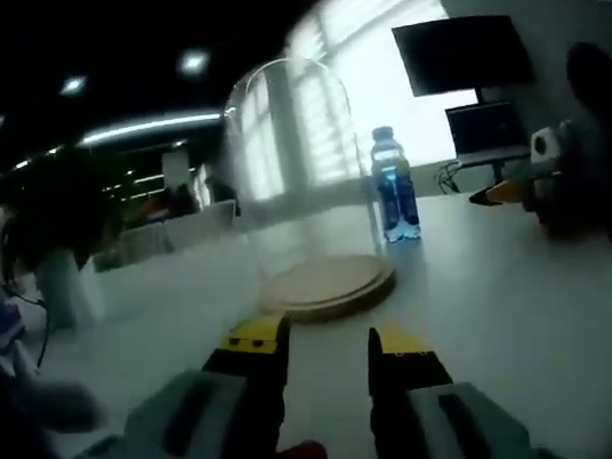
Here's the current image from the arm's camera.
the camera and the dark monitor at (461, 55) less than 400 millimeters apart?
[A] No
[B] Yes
A
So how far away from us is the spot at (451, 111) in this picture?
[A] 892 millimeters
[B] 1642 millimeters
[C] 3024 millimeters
A
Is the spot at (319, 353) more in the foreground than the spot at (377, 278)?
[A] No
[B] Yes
B
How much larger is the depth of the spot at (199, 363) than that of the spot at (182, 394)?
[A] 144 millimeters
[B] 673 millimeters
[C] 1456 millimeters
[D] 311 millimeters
A
